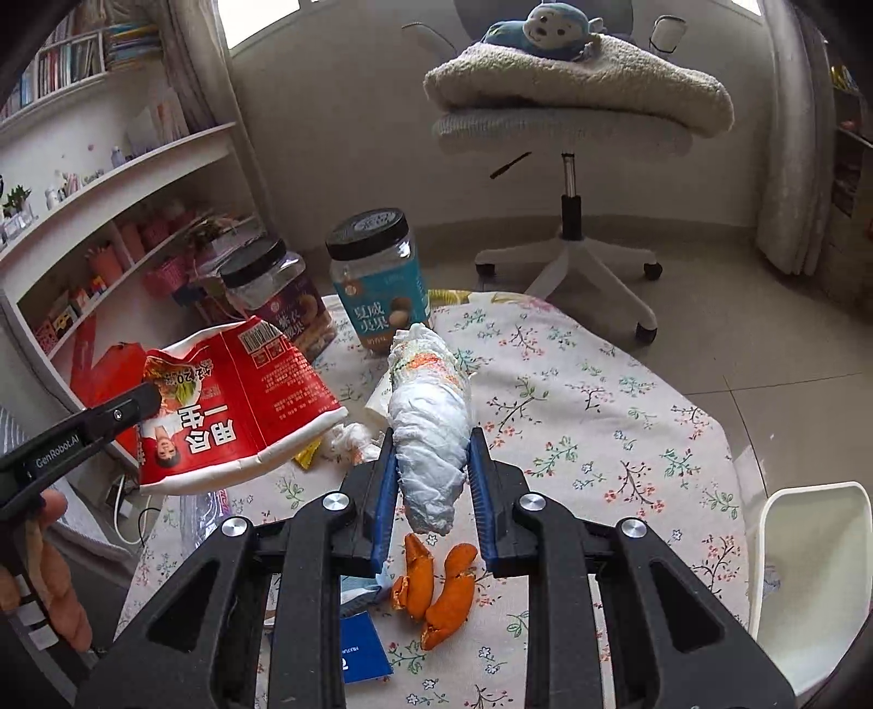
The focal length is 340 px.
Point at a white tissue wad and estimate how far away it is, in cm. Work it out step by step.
Location: (429, 407)
Endpoints: (393, 429), (471, 429)
Size in the image = 471 − 393 = 78 px
Actual size ≈ 2.6 cm
Distance from the camera = focal length × actual size ÷ size in the image = 340 × 2.6 ÷ 78 = 11.3 cm
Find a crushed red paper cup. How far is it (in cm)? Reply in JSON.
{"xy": [244, 402], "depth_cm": 18.7}
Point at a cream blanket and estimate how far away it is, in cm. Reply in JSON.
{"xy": [471, 84], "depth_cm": 43.3}
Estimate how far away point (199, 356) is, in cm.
17.5
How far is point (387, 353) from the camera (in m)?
0.418
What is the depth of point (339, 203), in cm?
120.2
